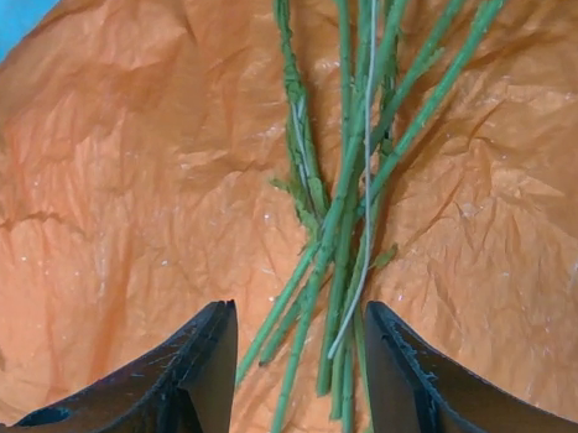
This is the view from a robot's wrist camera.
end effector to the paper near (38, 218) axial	15cm.
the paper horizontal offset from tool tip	Left 17cm.
